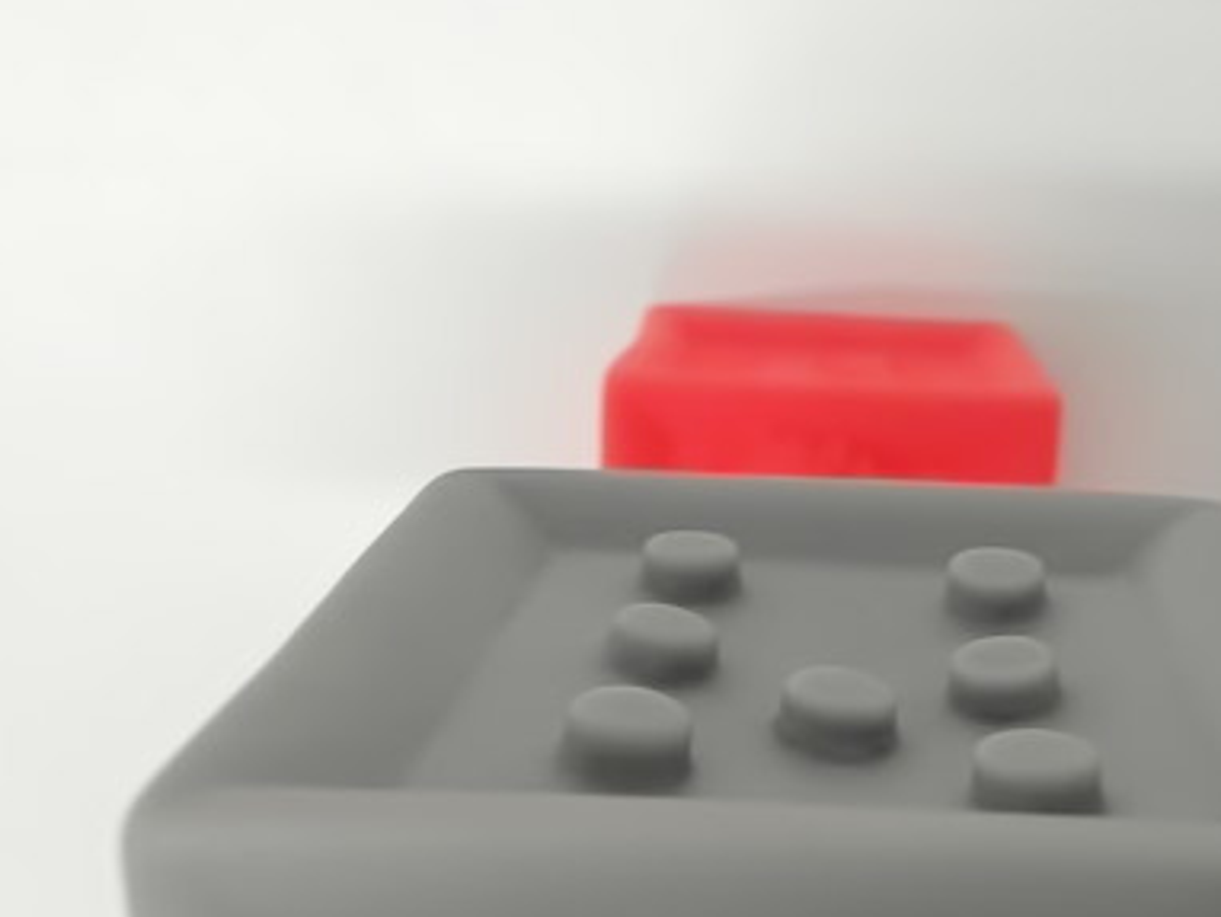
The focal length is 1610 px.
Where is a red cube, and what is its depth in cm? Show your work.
Location: (723, 388)
Endpoints: (605, 384), (1059, 402)
Size in pixels = sqrt((1059 - 605)^2 + (402 - 384)^2) = 454 px
True size ≈ 5.3 cm
Distance = focal length * true size / size in pixels = 1610 * 5.3 / 454 = 18.8 cm
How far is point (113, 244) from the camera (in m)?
0.237
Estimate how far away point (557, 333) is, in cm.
23.9
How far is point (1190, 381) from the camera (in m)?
0.239
